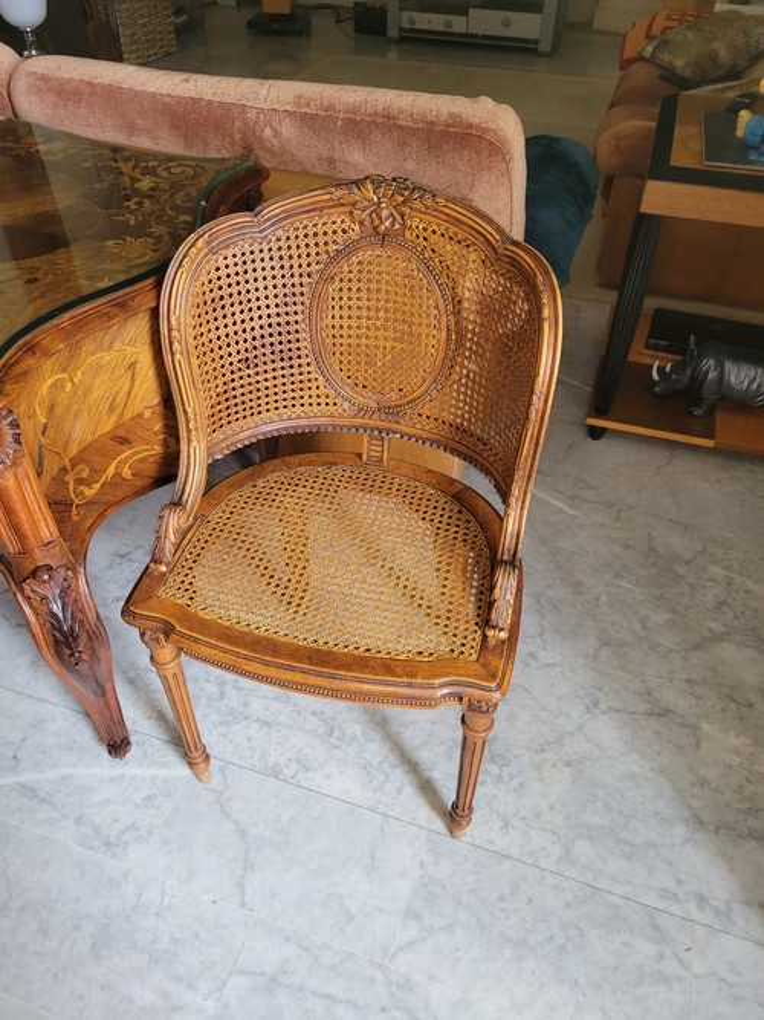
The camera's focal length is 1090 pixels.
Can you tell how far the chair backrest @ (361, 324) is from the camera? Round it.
Approx. 158 cm.
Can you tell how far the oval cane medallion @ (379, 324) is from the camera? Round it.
Approx. 157 cm.
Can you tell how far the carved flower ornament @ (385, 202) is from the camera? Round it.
Approx. 148 cm.
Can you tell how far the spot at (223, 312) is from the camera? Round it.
Approx. 153 cm.
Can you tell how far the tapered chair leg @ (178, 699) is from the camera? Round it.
Approx. 158 cm.
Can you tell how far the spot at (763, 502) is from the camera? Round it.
Approx. 223 cm.
